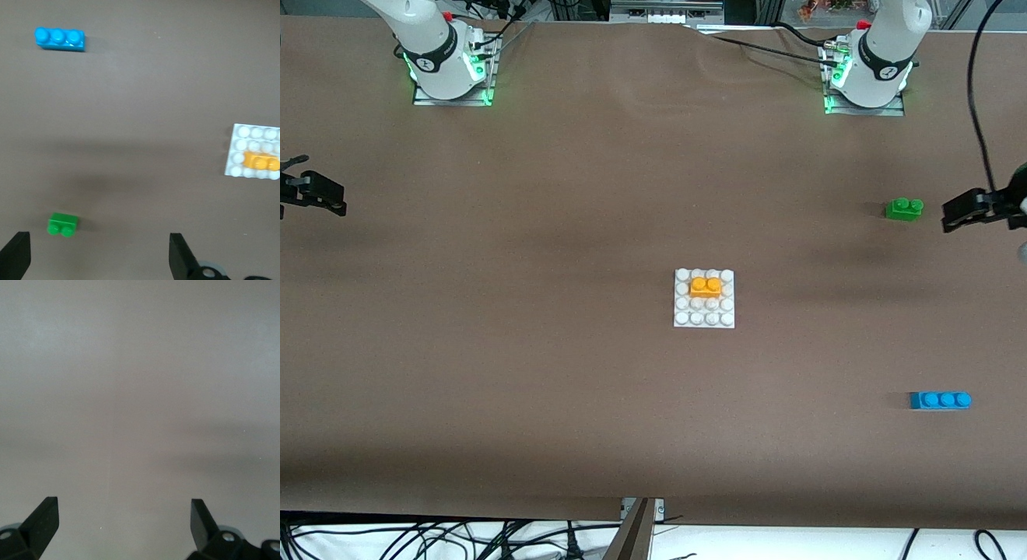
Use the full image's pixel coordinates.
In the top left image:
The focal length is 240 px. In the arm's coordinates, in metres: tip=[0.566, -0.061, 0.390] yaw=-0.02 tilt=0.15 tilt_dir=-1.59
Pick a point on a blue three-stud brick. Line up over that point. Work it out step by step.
Blue three-stud brick: at (59, 39)
Where the gripper would land: (111, 134)
Offset right in the image ≈ -0.094 m
Offset up in the image ≈ 0.200 m
Image right, in the arm's axes = (cos(yaw), sin(yaw)) = (cos(-0.02), sin(-0.02)) = (1.000, -0.020)
Image up, in the arm's axes = (-sin(yaw), cos(yaw)) = (0.020, 1.000)
Move = offset right × image right + offset up × image up = -0.094 × (1.000, -0.020) + 0.200 × (0.020, 1.000) = (-0.090, 0.202) m
Target = tip + move = (0.566, -0.061) + (-0.090, 0.202) = (0.476, 0.141) m
Length of the move = √((-0.090)² + 0.202²) = 0.221 m
Lined up before moving (within 0.02 m)? 0.221 ≥ 0.02, so no
